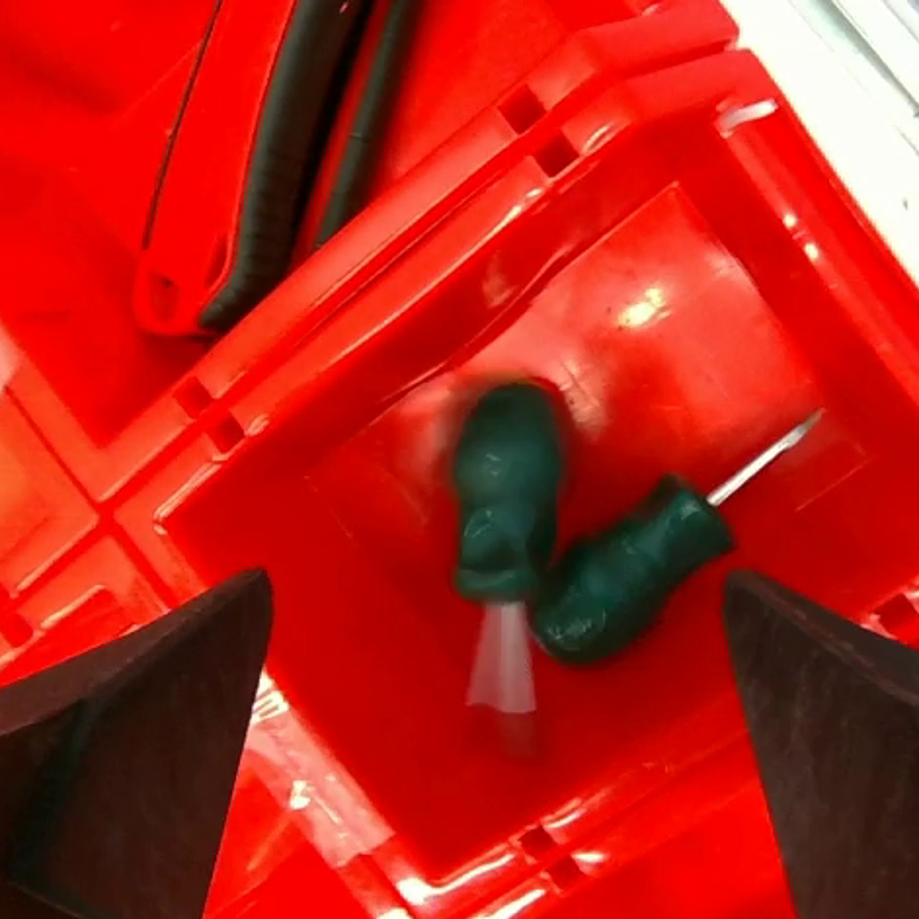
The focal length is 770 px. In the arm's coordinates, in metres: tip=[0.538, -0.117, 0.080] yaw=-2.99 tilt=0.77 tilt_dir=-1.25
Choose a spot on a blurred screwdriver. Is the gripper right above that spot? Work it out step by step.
Blurred screwdriver: pixel (510, 498)
Where the gripper would land: (530, 540)
Error right in the picture ~ -0.005 m
Error up in the picture ~ 0.012 m
Picture right, in the arm's axes = (cos(yaw), sin(yaw)) = (cos(-2.99), sin(-2.99)) = (-0.989, -0.151)
Picture up, in the arm's axes = (-sin(yaw), cos(yaw)) = (0.151, -0.989)
Move = error right * picture right + error up * picture up = -0.005 * (-0.989, -0.151) + 0.012 * (0.151, -0.989) = (0.007, -0.011) m
New position = tip + move = (0.538, -0.117) + (0.007, -0.011) = (0.545, -0.128) m
Distance to move = sqrt(0.007**2 + (-0.011)**2) = 0.013 m
Lined up (within 0.02 m)? 0.013 < 0.02, so yes
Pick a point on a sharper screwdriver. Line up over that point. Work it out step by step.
Sharper screwdriver: pixel (627, 572)
Where the gripper would land: (530, 540)
Error right in the picture ~ 0.026 m
Error up in the picture ~ -0.007 m
Picture right, in the arm's axes = (cos(yaw), sin(yaw)) = (cos(-2.99), sin(-2.99)) = (-0.989, -0.151)
Picture up, in the arm's axes = (-sin(yaw), cos(yaw)) = (0.151, -0.989)
Move = error right * picture right + error up * picture up = 0.026 * (-0.989, -0.151) + (-0.007) * (0.151, -0.989) = (-0.027, 0.003) m
New position = tip + move = (0.538, -0.117) + (-0.027, 0.003) = (0.511, -0.114) m
Distance to move = sqrt((-0.027)**2 + 0.003**2) = 0.027 m
Lined up already (within 0.02 m)? 0.027 >= 0.02, so no
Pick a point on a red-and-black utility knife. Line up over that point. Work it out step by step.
Red-and-black utility knife: pixel (270, 176)
Where the gripper would land: (530, 540)
Error right in the picture ~ -0.061 m
Error up in the picture ~ 0.093 m
Picture right, in the arm's axes = (cos(yaw), sin(yaw)) = (cos(-2.99), sin(-2.99)) = (-0.989, -0.151)
Picture up, in the arm's axes = (-sin(yaw), cos(yaw)) = (0.151, -0.989)
Move = error right * picture right + error up * picture up = -0.061 * (-0.989, -0.151) + 0.093 * (0.151, -0.989) = (0.074, -0.083) m
New position = tip + move = (0.538, -0.117) + (0.074, -0.083) = (0.612, -0.200) m
Distance to move = sqrt(0.074**2 + (-0.083)**2) = 0.111 m
Lined up already (within 0.02 m)? 0.111 >= 0.02, so no
